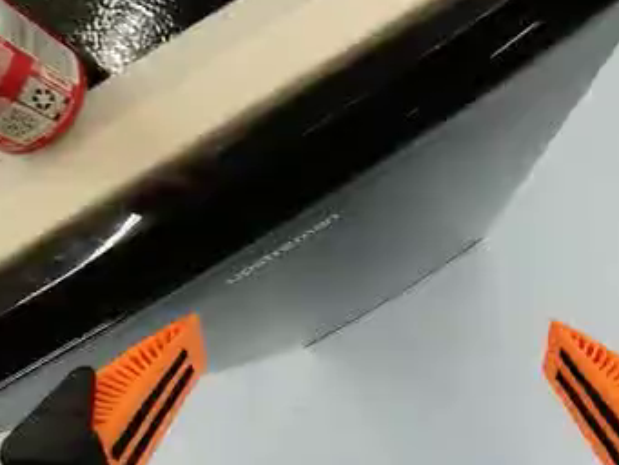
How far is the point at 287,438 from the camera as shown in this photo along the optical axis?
0.94 m

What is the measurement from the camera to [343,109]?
0.654 ft

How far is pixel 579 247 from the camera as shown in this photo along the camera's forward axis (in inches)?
33.33

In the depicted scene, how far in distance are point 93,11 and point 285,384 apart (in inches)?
33.70

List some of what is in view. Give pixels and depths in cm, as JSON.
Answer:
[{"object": "pale strip", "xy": [180, 111], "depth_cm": 20.7}]

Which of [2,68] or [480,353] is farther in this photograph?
[480,353]

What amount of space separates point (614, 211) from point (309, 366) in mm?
739

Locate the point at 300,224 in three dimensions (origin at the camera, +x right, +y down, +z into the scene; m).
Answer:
(-0.003, -0.004, 0.229)

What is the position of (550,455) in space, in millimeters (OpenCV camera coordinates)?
(476, 442, 789)

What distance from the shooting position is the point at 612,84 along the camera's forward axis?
88.8 cm

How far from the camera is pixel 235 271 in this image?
0.807ft

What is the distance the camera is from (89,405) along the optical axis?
13.7 centimetres

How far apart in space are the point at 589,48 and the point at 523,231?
2.469 feet

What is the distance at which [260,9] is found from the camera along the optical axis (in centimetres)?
20.7

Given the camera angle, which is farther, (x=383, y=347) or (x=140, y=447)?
(x=383, y=347)

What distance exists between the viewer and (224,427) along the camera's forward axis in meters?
0.99

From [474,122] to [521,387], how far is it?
792 millimetres
